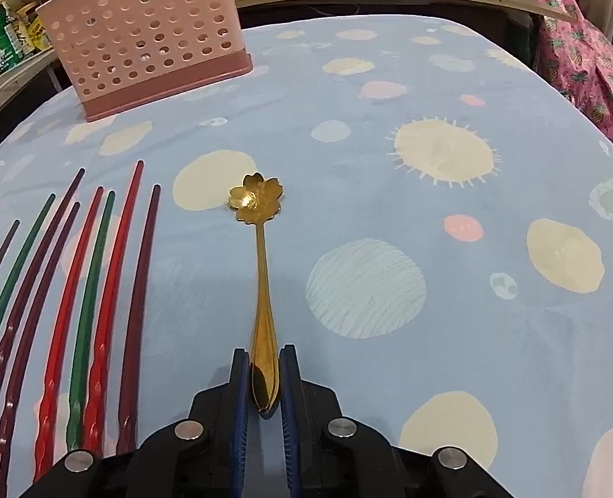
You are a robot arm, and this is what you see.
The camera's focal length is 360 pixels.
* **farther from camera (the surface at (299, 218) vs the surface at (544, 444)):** the surface at (299, 218)
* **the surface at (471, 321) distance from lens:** 127 millimeters
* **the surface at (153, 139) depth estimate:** 247 millimeters
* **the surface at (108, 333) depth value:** 140 millimeters
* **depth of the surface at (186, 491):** 60 millimeters
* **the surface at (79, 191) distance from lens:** 220 millimeters
